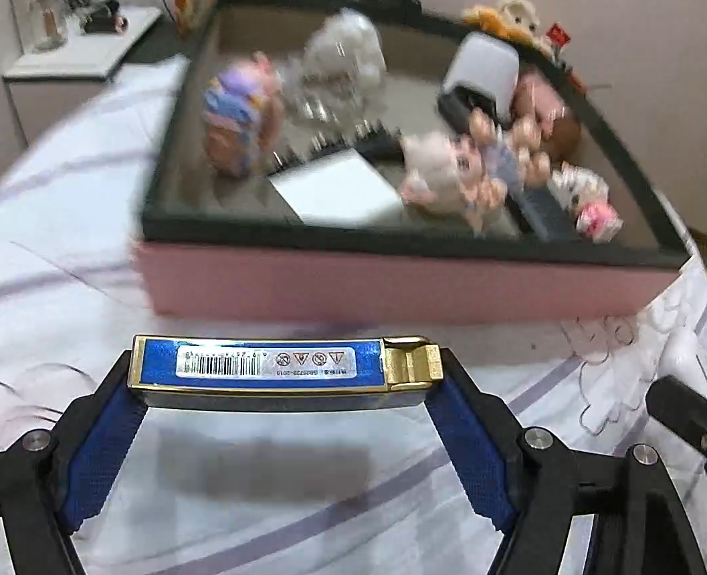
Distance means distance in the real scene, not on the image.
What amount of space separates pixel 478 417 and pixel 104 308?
142 mm

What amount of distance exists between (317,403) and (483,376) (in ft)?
0.33

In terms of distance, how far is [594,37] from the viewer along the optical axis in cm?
95.4

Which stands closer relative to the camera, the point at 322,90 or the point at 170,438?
the point at 170,438

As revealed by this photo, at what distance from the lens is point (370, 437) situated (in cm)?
15.0

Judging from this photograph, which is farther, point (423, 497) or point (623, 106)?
point (623, 106)

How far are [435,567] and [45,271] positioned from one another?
200 millimetres

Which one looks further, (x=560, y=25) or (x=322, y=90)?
(x=560, y=25)

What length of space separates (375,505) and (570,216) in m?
0.20

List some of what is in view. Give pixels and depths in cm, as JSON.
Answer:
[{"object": "striped bedsheet", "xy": [38, 287], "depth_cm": 13.8}]

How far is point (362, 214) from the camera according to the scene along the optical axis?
17.3 centimetres

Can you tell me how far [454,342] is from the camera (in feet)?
0.60

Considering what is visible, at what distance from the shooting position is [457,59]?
273mm

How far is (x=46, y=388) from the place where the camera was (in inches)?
4.72

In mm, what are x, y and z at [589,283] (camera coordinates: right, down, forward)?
(113, 1, 174)

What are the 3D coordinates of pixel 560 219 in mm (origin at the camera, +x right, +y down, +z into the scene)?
(130, -38, 231)

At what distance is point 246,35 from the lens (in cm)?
26.0

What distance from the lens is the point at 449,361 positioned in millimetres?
110
